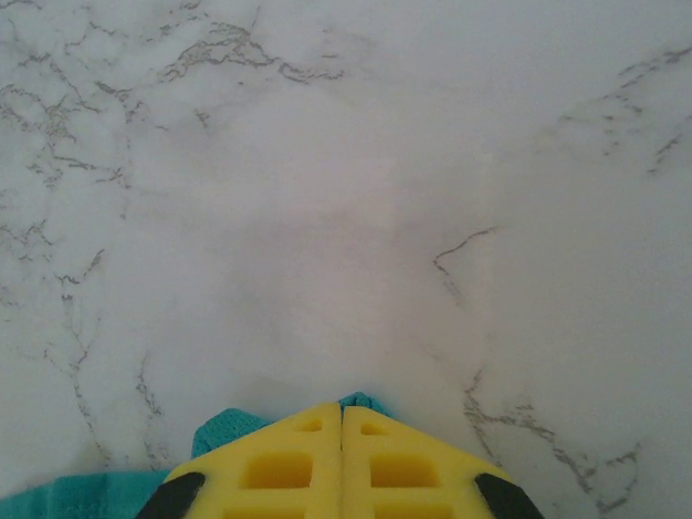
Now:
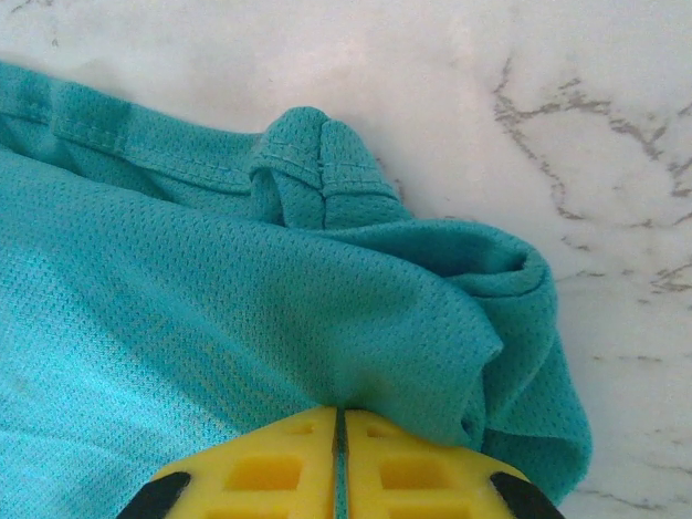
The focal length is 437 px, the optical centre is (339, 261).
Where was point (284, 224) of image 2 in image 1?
hidden
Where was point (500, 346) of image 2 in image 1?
out of view
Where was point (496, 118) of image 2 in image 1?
[465, 412]
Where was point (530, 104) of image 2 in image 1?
[492, 411]
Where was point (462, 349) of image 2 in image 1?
out of view
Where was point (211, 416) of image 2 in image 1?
out of view
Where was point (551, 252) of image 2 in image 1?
out of view
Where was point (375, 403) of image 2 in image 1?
moved
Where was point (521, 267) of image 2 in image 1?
out of view
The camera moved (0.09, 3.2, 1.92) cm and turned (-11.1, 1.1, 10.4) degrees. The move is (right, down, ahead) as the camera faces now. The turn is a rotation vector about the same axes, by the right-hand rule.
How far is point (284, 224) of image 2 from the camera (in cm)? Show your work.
Match in image 1: hidden, so can't triangulate
Depth by eye ≈ 8.8 cm
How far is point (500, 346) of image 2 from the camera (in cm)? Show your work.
Match in image 1: out of view, so can't triangulate
Depth by eye ≈ 6.8 cm
